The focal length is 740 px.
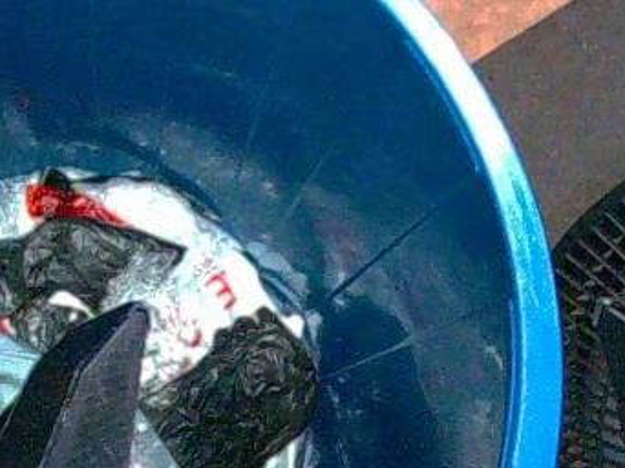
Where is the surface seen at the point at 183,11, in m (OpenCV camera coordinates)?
(-0.049, -0.084, 0.277)

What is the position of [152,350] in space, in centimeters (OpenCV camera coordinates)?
(-7.8, 5.6, 35.9)

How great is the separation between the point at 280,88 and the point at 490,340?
13.3 cm

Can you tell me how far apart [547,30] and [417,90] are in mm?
808

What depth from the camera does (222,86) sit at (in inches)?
12.59

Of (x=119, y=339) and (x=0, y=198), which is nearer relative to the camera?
(x=119, y=339)

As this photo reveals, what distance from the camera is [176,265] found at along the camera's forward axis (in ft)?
1.24

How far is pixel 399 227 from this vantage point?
282 millimetres

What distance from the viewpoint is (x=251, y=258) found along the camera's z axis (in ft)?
1.36

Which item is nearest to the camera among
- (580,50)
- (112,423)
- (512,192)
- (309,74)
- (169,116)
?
(112,423)

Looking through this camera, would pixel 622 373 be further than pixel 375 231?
No

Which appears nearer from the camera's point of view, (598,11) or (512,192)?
(512,192)

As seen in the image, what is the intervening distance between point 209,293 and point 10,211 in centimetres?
11.7

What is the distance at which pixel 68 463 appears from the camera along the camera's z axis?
0.08 metres

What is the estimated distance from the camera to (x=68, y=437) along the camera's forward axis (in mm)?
81

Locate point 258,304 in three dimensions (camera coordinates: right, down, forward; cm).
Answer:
(-2.8, 3.7, 38.6)

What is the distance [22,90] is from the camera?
33.5cm

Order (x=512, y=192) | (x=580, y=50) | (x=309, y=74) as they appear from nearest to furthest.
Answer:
(x=512, y=192), (x=309, y=74), (x=580, y=50)

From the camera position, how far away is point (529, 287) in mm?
203

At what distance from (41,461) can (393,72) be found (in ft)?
0.61

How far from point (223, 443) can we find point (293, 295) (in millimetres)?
90

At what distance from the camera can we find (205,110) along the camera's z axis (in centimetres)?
34.3

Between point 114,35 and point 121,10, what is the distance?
0.02 meters
